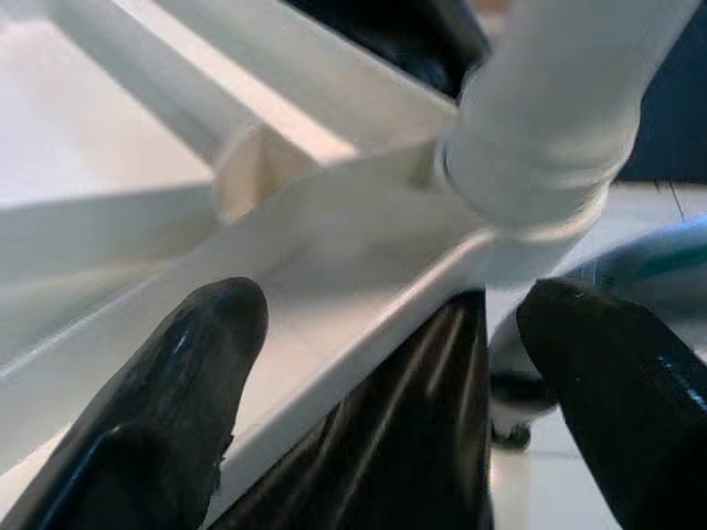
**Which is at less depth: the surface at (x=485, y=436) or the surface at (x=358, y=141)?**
The surface at (x=485, y=436)

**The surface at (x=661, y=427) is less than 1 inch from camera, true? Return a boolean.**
False

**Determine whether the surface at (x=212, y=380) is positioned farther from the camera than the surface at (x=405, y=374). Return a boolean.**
False

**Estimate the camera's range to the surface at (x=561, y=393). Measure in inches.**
Around 3.4 inches

